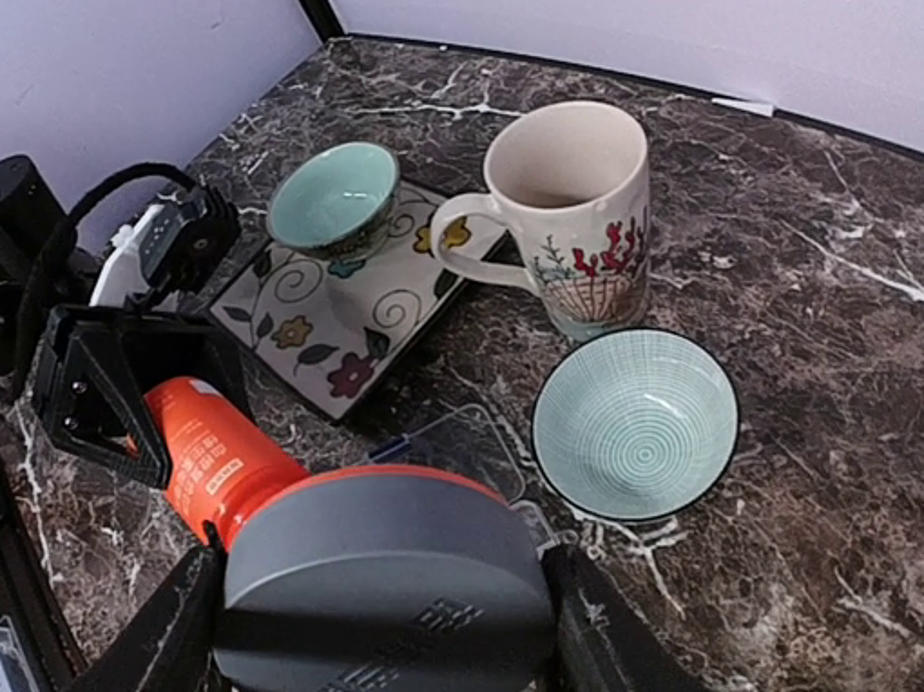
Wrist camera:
Q1. Which side should I shove the orange bottle near (231,470) from, right or left, so it slides out of the frame across the more distant side edge? Format: JSON
A1. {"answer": "left"}

Q2. Relative to the floral tile near (328,325), does the gripper go toward or away from it when sliding slightly right in the camera's view? Format: JSON
A2. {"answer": "away from"}

Q3. If someone accidentally deleted half the image and the orange bottle near (231,470) survived, which half went, right or left? Format: JSON
A3. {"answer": "right"}

